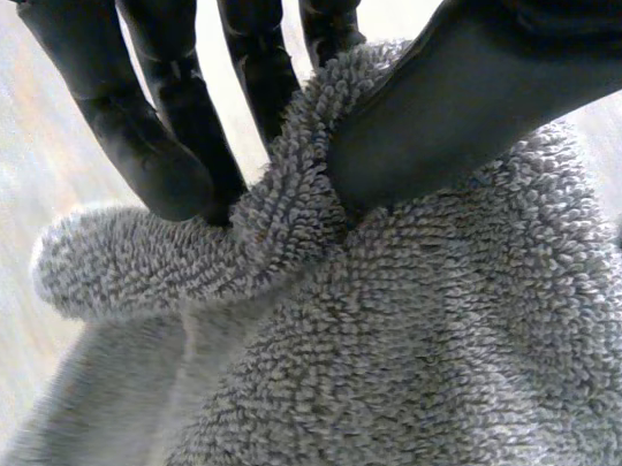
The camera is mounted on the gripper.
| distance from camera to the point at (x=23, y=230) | 588 mm. |
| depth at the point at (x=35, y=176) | 596 mm. |
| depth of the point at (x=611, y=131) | 692 mm. |
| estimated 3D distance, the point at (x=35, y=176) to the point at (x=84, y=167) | 63 mm. |
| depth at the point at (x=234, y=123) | 627 mm. |
